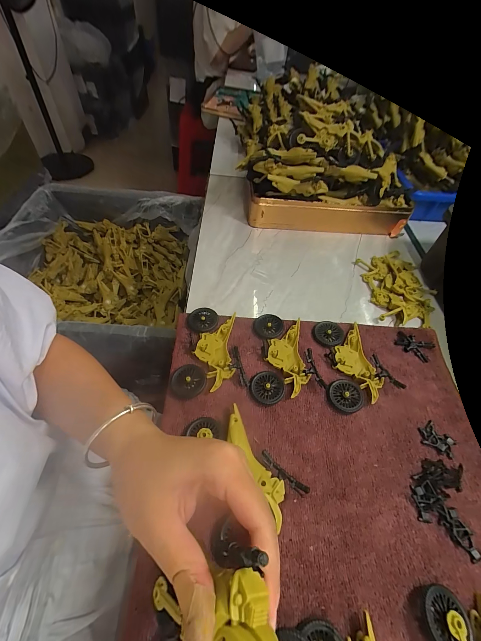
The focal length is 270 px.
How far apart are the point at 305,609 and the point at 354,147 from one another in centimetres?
55.7

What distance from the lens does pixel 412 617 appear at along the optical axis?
0.200m

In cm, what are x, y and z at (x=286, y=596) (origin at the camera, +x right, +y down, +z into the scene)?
(3.5, 20.7, 20.1)

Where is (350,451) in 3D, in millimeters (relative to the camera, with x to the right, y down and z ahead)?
(110, 130, 267)

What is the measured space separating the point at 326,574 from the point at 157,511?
16.6 cm

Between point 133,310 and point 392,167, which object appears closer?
point 392,167

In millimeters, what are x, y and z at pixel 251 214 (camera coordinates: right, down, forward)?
(19, -183, 462)

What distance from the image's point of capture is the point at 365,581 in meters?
0.209

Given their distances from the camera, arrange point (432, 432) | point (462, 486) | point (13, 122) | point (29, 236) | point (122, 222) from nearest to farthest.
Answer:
point (462, 486) → point (432, 432) → point (29, 236) → point (122, 222) → point (13, 122)

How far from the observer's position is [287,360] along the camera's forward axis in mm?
314

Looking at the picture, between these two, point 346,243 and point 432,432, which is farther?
point 346,243

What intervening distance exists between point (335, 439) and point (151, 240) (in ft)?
2.207

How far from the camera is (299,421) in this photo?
11.08 inches

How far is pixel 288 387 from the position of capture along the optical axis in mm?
300

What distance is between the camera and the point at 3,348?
0.584 feet

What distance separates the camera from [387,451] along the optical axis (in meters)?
0.270

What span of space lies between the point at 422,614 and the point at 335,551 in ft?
0.227

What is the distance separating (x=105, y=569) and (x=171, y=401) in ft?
0.554

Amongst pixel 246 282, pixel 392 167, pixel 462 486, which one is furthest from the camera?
pixel 392 167

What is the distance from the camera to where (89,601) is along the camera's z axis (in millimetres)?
242

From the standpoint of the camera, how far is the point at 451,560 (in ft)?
0.726

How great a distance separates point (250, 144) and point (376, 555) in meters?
0.577

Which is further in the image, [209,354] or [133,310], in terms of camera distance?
[133,310]
